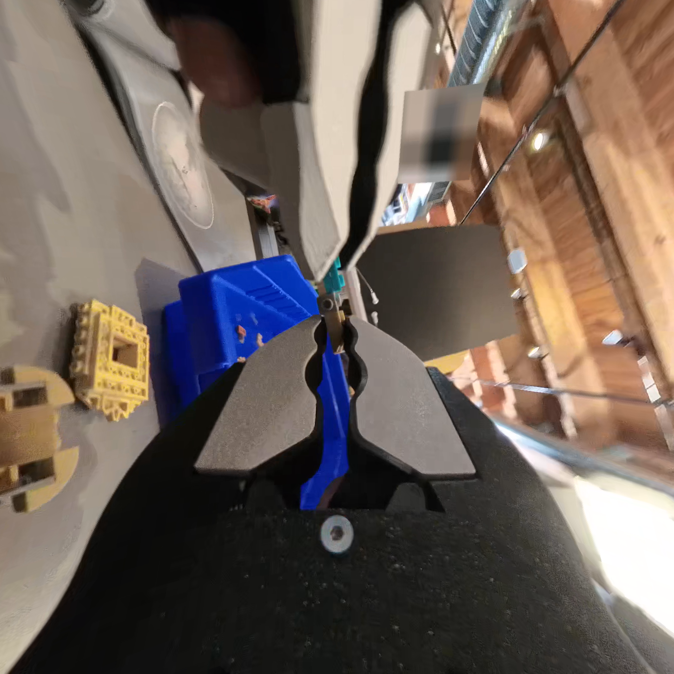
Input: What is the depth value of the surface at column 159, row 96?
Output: Estimated at 0.250 m.
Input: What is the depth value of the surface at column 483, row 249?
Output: Estimated at 0.698 m.
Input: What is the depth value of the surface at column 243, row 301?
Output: Estimated at 0.256 m.
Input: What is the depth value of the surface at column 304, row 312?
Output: Estimated at 0.384 m.
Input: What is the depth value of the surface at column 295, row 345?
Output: Estimated at 0.105 m.
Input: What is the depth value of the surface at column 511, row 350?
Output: Estimated at 4.364 m.
